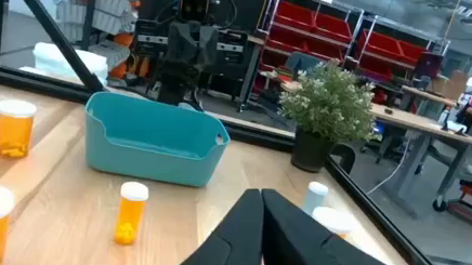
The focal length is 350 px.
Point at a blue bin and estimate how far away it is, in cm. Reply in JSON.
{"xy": [156, 141], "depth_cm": 59.5}
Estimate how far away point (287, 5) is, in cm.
417.2
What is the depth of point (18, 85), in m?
0.69
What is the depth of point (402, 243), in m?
0.51
